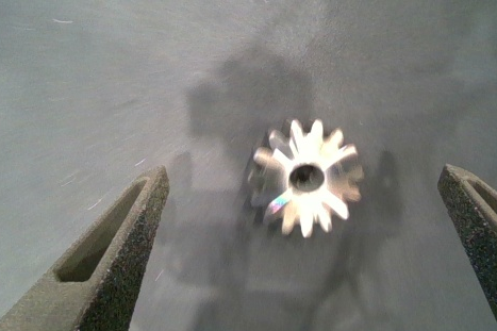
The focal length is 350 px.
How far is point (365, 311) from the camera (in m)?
0.205
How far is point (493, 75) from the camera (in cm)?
17.2
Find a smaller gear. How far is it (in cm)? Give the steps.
Pixel: (305, 175)
Edge pixels: (272, 220), (342, 134)
Span in pixels = sqrt((342 - 272)^2 + (220 - 134)^2) = 111 px
Actual span ≈ 4.8 cm
Distance from the camera = focal length * actual span / span in pixels = 350 * 4.8 / 111 = 15.1 cm
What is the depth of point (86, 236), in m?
0.089
